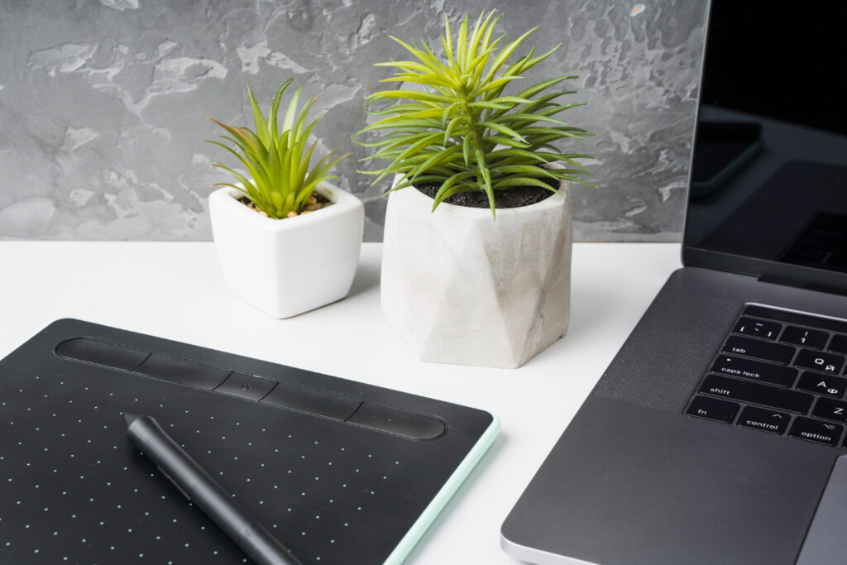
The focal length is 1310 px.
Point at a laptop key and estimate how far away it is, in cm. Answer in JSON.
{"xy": [756, 394], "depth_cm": 48.9}
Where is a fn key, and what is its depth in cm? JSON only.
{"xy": [712, 409], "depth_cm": 48.4}
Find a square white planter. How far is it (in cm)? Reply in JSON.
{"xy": [289, 251], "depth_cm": 54.0}
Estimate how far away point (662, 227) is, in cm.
63.6
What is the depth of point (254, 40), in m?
0.59
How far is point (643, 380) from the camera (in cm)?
50.3
